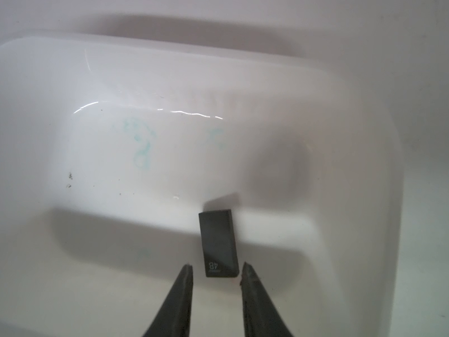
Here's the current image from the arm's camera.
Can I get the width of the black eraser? 0.025 m
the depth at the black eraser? 0.145 m
